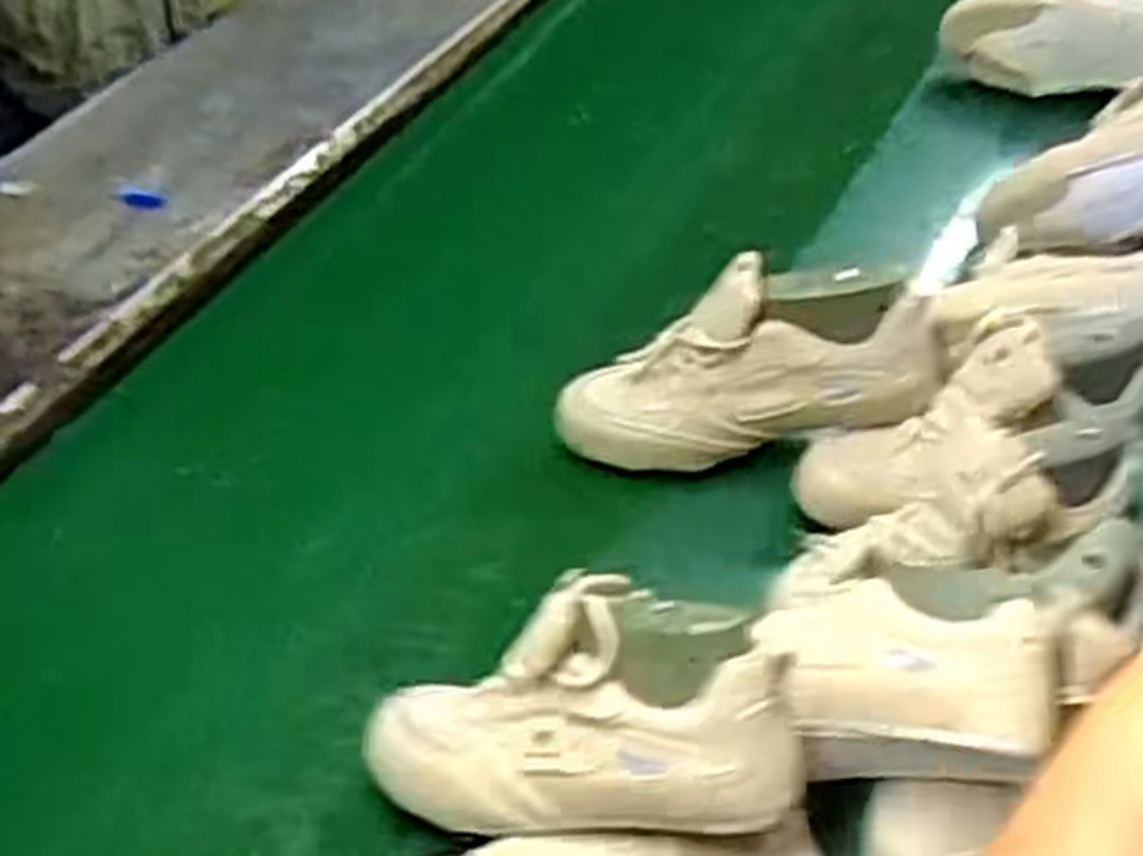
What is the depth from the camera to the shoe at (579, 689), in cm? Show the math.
Edges: (362, 747), (801, 742)
Real size across the view ≈ 24.3 cm
Size in pixels = sqrt((801 - 362)^2 + (747 - 742)^2) = 439 px
Focal length ≈ 1350 px
Distance from the camera = focal length * real size / size in pixels = 1350 * 24.3 / 439 = 74.7 cm
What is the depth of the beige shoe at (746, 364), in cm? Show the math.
Edges: (553, 407), (932, 308)
Real size across the view ≈ 28.0 cm
Size in pixels = sqrt((932 - 553)^2 + (407 - 308)^2) = 392 px
Distance from the camera = focal length * real size / size in pixels = 1350 * 28.0 / 392 = 96.4 cm
